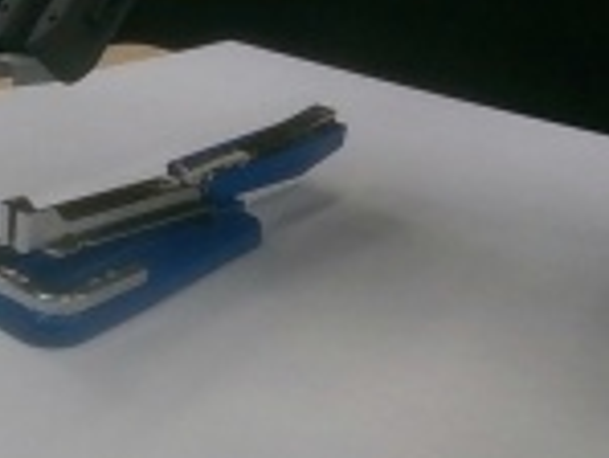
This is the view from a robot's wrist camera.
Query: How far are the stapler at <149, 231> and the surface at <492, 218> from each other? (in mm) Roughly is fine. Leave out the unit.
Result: 197
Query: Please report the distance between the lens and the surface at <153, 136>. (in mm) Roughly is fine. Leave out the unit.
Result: 490
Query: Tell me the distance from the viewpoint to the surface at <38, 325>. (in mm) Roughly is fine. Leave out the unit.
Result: 289
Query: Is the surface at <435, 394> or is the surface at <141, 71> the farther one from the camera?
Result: surface at <141, 71>
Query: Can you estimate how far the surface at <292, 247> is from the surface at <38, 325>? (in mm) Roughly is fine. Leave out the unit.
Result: 137
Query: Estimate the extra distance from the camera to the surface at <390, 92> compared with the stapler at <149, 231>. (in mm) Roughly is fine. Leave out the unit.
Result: 324
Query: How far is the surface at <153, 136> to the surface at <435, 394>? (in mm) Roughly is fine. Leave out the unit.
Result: 247
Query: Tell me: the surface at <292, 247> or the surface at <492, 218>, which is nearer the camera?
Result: surface at <292, 247>
